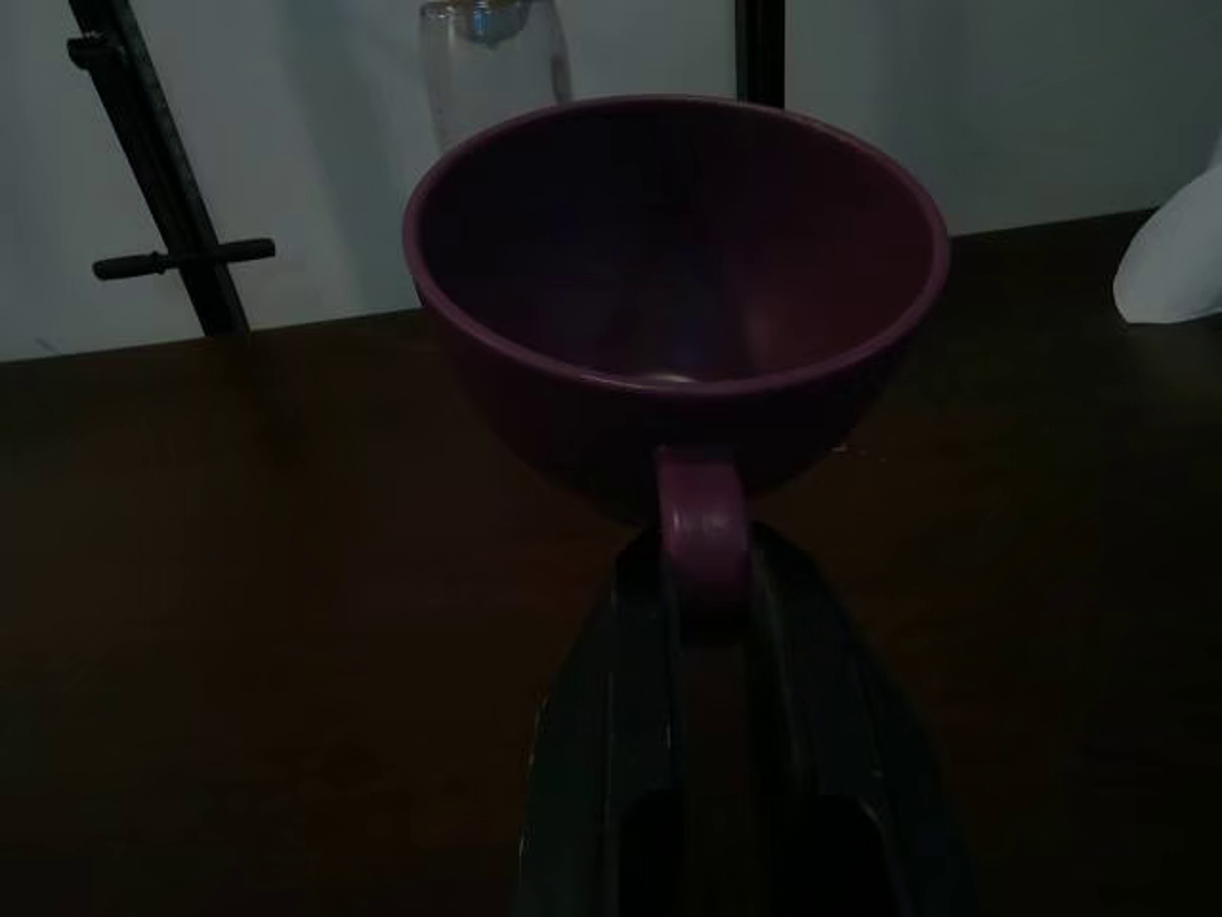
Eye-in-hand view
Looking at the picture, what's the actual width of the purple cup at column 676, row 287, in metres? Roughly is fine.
roughly 0.08 metres

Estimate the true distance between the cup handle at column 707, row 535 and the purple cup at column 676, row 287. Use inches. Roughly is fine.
roughly 3 inches

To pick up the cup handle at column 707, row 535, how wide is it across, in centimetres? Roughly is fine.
roughly 1 centimetre

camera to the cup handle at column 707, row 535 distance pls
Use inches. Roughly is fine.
roughly 4 inches

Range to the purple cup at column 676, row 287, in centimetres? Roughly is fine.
roughly 17 centimetres

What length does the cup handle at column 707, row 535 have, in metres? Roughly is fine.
roughly 0.02 metres

